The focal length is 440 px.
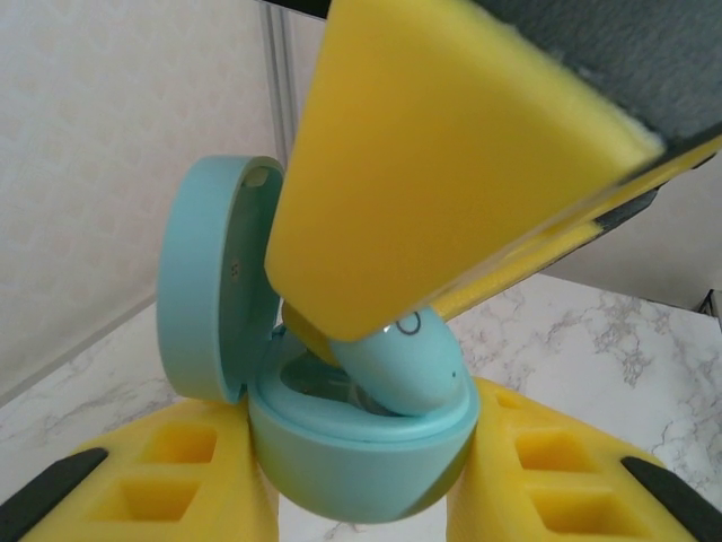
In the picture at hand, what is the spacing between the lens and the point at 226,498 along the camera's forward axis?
0.052m

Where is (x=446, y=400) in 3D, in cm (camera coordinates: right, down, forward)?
(1.2, 1.9, 6.3)

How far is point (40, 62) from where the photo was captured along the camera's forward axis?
0.450 meters

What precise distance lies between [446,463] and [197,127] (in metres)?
0.691

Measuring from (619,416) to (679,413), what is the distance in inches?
2.54

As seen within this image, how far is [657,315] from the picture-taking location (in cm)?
58.7

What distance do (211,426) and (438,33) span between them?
5.9 centimetres

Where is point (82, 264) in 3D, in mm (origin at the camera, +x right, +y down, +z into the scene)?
(-351, -7, 554)

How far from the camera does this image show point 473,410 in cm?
6.7

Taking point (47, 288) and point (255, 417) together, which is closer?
point (255, 417)

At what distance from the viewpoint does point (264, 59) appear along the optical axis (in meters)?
0.747

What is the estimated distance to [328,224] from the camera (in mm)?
47

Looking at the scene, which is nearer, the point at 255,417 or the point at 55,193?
the point at 255,417

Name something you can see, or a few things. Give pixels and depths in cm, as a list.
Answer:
- teal charging case (339, 440): 5.8 cm
- teal earbud (406, 364): 5.5 cm

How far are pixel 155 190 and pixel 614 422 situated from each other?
0.638 meters

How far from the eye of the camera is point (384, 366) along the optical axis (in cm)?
5.4

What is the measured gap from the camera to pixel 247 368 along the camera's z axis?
77 mm

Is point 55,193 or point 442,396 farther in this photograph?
point 55,193
